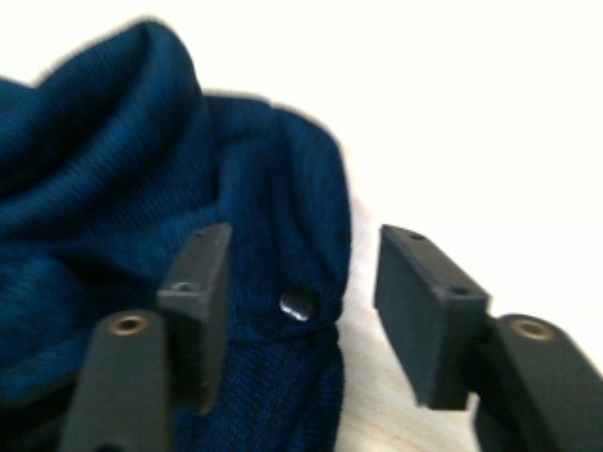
(1) Please estimate how far the spot at pixel [392, 424] lies from the spot at pixel [181, 356]. Measure in centimetres.
Solution: Close to 10.3 cm.
(2) I'm trying to tell which is farther from the camera, the spot at pixel [277, 430] or the spot at pixel [462, 402].
Solution: The spot at pixel [277, 430], I'd say.
(3) Who is nearer to the camera, the spot at pixel [392, 424] or the spot at pixel [423, 394]?
Solution: Looks like the spot at pixel [423, 394].
(4) Let me know the depth of the spot at pixel [181, 356]. Measure in centimetres.
Solution: Its depth is about 6.9 cm.
(5) Estimate depth: the spot at pixel [485, 324]. Measure in centimetres.
Solution: The depth is 7.3 cm.
(6) Give me the range from the camera to the spot at pixel [100, 27]. Measure in centimetres.
Solution: Estimated at 20.1 cm.
